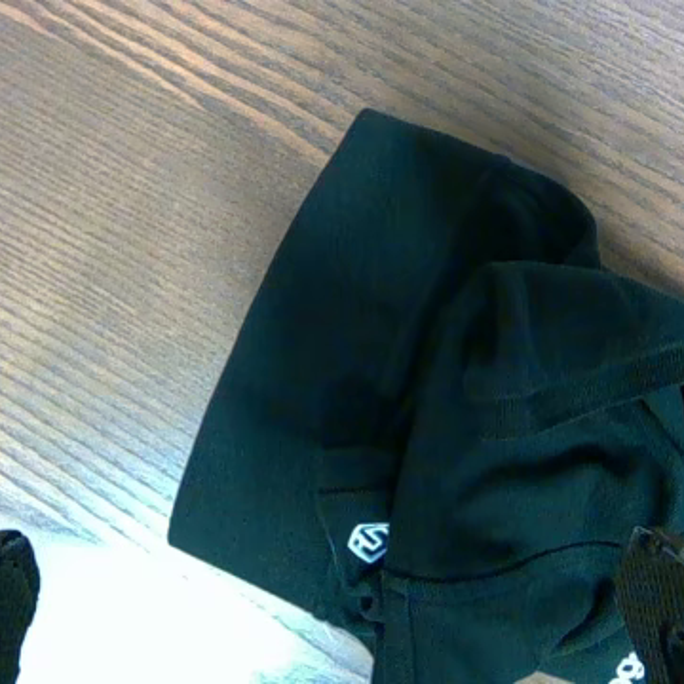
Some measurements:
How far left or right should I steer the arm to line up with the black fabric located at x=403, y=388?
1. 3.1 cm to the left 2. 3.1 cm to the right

2.

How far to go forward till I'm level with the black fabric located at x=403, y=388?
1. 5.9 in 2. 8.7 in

1.

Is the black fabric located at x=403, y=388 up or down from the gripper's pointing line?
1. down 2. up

1.

